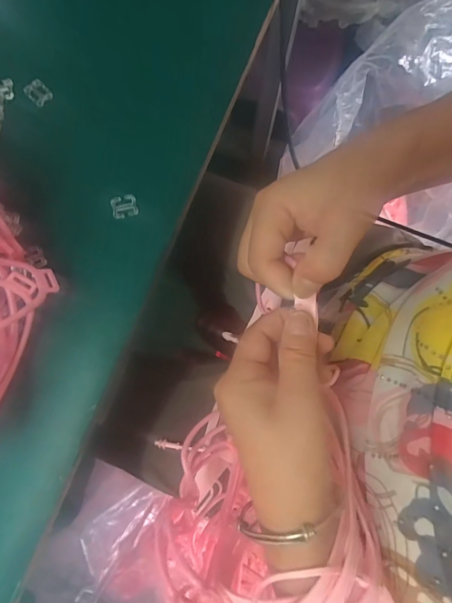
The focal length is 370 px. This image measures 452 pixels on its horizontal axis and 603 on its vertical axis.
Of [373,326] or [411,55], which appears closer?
[373,326]

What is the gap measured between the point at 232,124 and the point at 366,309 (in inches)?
32.26

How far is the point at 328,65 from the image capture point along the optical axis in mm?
770

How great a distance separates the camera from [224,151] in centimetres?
93.7

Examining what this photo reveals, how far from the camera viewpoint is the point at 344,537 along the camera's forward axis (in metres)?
0.20

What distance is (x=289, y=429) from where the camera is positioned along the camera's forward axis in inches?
7.62

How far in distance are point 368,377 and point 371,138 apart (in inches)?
6.61

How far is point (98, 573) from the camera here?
44.2 centimetres

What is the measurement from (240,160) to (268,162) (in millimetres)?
70

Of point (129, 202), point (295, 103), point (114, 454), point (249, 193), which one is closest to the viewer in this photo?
point (129, 202)

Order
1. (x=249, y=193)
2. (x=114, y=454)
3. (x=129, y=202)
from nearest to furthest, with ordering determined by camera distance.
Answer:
(x=129, y=202), (x=114, y=454), (x=249, y=193)

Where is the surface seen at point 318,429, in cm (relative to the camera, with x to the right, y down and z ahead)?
(4.8, 6.6, 19.4)

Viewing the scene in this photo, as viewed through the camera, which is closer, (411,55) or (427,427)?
(427,427)

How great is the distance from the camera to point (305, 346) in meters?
0.21

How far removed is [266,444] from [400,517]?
0.326 feet

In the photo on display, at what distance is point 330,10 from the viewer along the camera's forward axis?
61.2 cm

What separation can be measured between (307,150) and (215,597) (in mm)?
559

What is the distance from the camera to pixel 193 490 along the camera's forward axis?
0.936 ft

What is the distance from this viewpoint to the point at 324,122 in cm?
54.2

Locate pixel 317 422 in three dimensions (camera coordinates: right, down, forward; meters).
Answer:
(0.048, 0.063, 0.195)

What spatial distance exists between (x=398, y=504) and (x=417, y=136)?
0.722 feet

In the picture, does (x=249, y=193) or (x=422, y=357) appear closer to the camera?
(x=422, y=357)

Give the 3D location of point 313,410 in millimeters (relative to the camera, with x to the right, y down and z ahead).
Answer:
(46, 56, 195)
